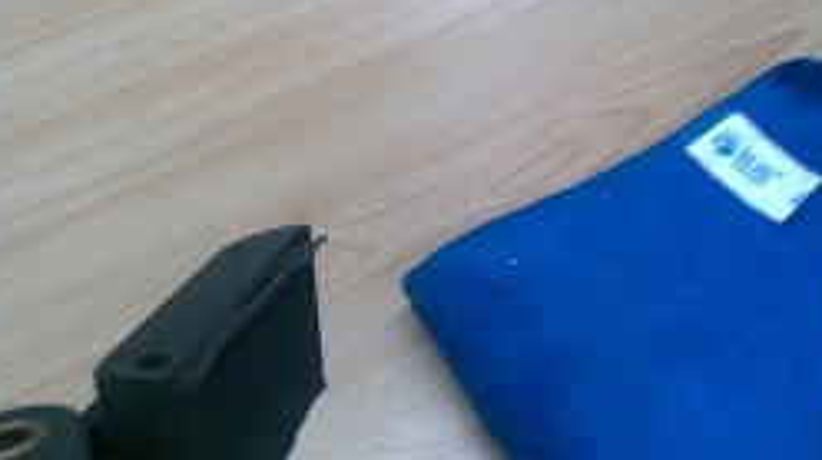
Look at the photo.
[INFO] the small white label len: 3.4 cm
